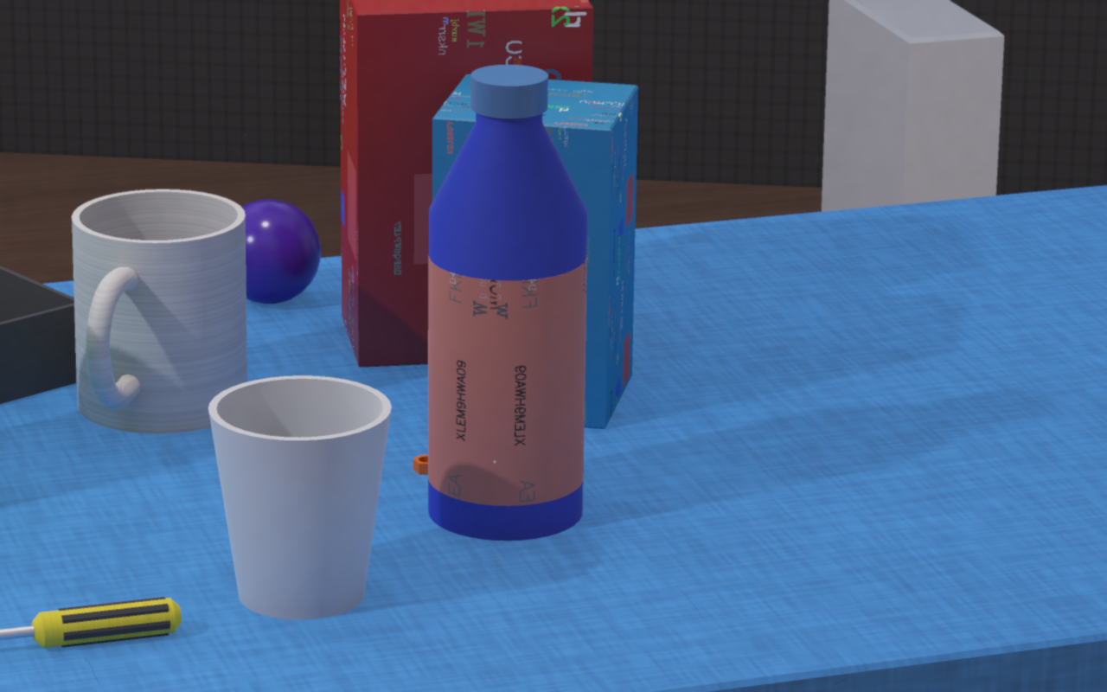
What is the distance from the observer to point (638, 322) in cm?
185.6

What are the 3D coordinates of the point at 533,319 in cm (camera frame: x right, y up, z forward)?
(-0.8, 1.0, 158.1)

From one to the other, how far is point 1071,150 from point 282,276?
3.383 meters

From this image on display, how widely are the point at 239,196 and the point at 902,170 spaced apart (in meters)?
1.504

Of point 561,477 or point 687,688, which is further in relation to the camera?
point 561,477

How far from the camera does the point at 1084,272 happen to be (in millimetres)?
1931

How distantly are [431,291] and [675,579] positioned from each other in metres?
0.149

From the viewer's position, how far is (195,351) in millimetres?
1708

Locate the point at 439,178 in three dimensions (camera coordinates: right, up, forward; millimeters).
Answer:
(-48, 70, 1703)

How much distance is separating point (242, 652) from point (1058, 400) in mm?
433

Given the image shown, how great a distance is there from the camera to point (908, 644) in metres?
1.521

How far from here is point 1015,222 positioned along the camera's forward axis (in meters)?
2.001

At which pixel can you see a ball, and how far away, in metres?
(278, 251), 1.846 metres

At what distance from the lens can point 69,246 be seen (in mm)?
4928

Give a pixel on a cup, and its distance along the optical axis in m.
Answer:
(300, 490), 1.509 m

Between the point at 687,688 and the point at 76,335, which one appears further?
the point at 76,335

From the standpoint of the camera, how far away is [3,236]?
495.9cm

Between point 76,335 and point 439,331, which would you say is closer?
point 439,331

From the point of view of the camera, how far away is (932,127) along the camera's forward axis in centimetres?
379.1
